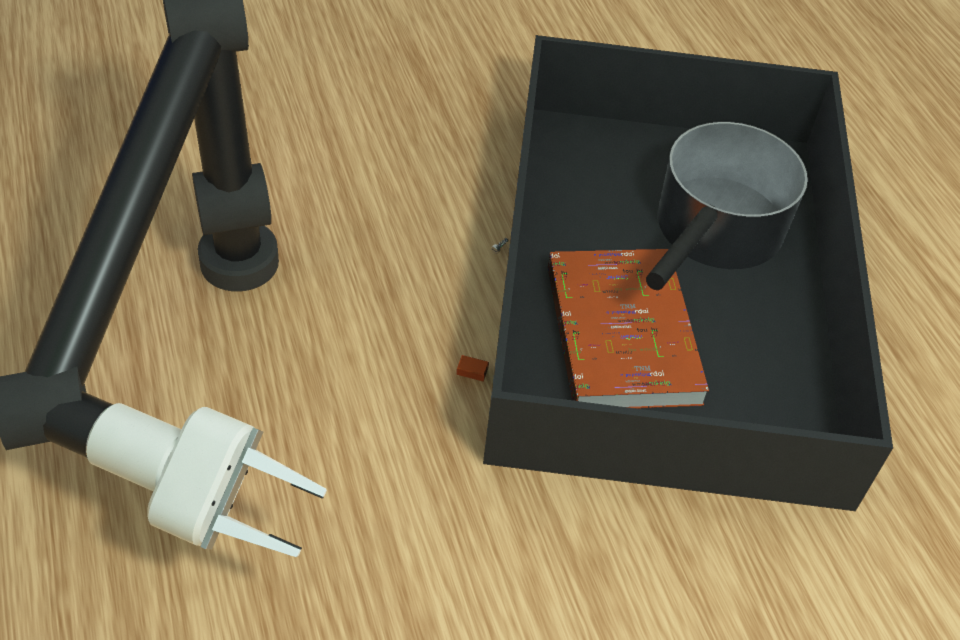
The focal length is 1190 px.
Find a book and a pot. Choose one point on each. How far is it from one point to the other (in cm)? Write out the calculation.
Book: at (624, 331), depth ≈ 136.9 cm
Pot: at (730, 184), depth ≈ 157.9 cm
Difference across the image ≈ 25.4 cm
Depth difference = 157.9 − 136.9 = 21.0 cm
Distance = √(difference across the image² + depth difference²) = √(25.4² + 21.0²) = 33.0 cm
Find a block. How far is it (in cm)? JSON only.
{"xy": [472, 368], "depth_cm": 134.1}
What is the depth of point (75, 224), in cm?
145.8
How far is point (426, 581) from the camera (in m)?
1.181
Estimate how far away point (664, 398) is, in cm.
132.8
